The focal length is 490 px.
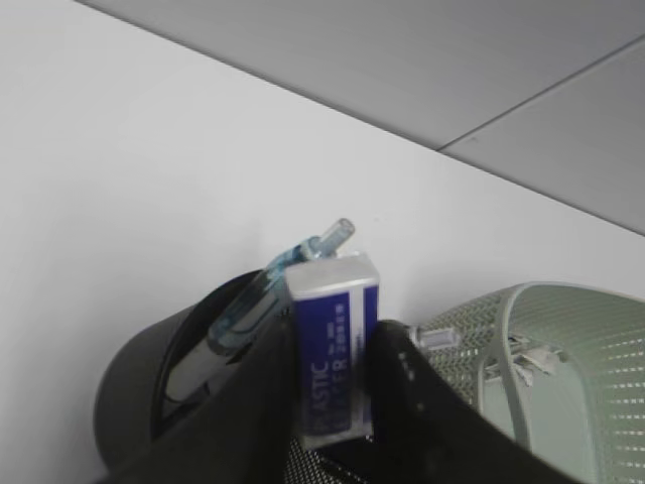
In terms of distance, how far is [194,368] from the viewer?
0.496 ft

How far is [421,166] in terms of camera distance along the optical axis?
0.367 m

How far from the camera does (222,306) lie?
165 millimetres

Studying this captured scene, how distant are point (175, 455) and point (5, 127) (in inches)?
8.43

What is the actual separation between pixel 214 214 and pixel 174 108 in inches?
2.47

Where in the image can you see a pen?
[263, 308]

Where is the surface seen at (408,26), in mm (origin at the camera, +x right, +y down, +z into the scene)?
(44, -102, 259)

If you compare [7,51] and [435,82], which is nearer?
[7,51]

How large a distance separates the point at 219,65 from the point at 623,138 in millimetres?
277

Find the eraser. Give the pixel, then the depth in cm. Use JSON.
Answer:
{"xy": [334, 349], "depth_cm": 10.7}

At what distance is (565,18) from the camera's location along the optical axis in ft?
0.810

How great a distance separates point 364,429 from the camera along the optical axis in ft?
0.386

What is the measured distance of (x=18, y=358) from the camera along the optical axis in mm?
203

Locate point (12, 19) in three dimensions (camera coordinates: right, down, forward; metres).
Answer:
(-0.150, -0.098, 0.241)

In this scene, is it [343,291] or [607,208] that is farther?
[607,208]

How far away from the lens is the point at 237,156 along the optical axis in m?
0.285

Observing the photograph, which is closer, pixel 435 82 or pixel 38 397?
pixel 38 397

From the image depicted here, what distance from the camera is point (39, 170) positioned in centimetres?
22.7

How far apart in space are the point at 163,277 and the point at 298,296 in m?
0.159
